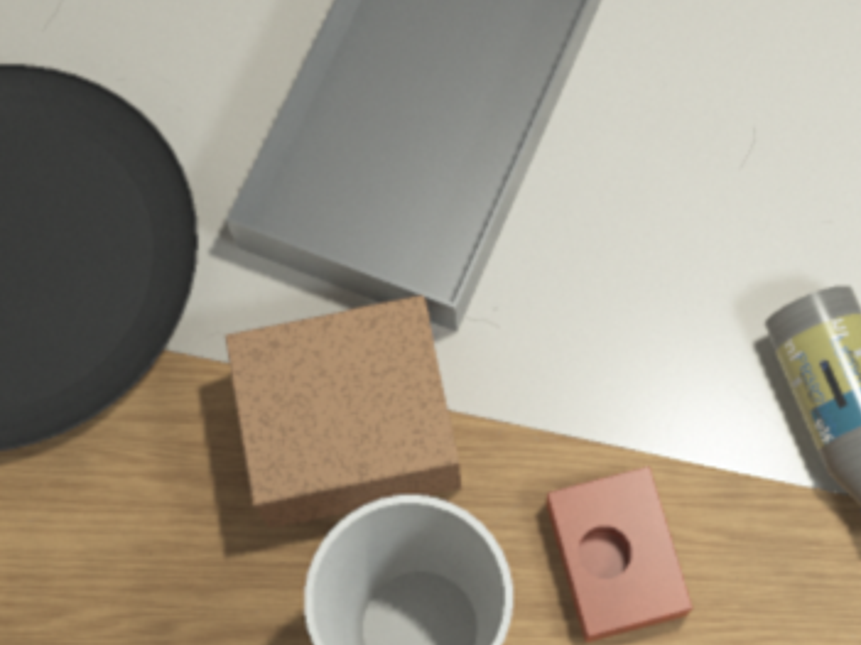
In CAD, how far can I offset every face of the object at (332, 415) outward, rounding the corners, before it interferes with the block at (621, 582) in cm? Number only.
4.0
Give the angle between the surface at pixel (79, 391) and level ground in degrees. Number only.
13
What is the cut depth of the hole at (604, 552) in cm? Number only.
1.5
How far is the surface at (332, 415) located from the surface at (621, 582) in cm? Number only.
14.9
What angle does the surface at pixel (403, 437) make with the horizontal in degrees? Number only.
0
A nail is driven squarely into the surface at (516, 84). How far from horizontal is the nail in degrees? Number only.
90
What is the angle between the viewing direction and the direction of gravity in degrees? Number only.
19
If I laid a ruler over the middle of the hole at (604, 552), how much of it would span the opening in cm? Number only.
2.4
